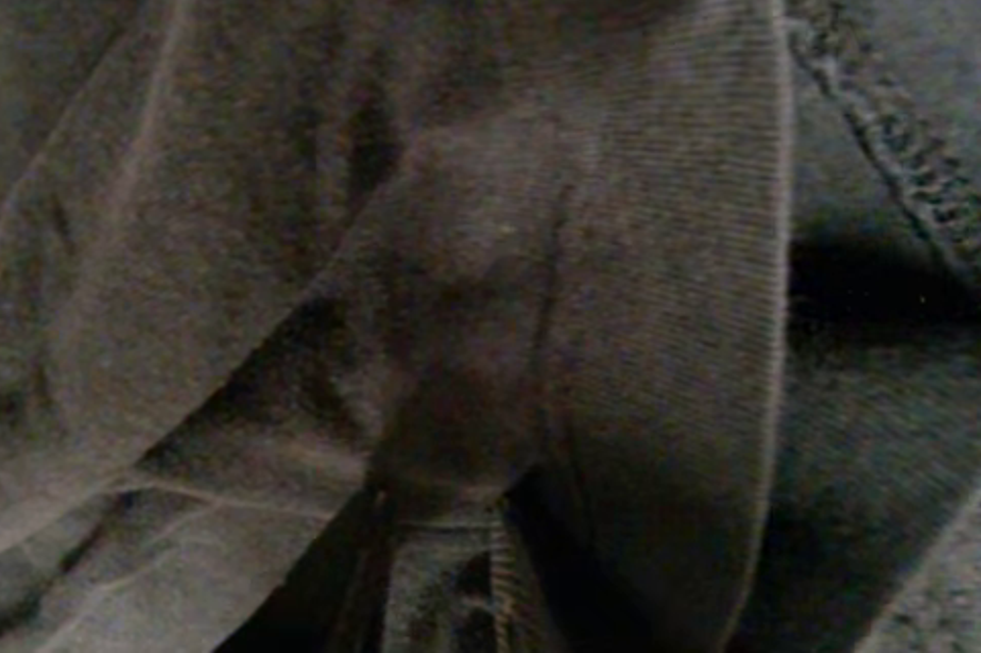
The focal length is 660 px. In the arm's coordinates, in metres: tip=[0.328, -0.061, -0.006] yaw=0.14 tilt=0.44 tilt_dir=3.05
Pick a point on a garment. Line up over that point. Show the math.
Garment: pixel (368, 327)
Where the gripper would land: (457, 500)
Offset right in the picture ≈ -0.016 m
Offset up in the picture ≈ 0.024 m
Picture right, in the arm's axes = (cos(yaw), sin(yaw)) = (cos(0.14), sin(0.14)) = (0.990, 0.140)
Picture up, in the arm's axes = (-sin(yaw), cos(yaw)) = (-0.140, 0.990)
Move = offset right × picture right + offset up × picture up = -0.016 × (0.990, 0.140) + 0.024 × (-0.140, 0.990) = (-0.019, 0.022) m
Goal = tip + move = (0.328, -0.061) + (-0.019, 0.022) = (0.309, -0.039) m
Distance to move = √((-0.019)² + 0.022²) = 0.029 m
Lined up to begin with (within 0.02 m)? 0.029 ≥ 0.02, so no
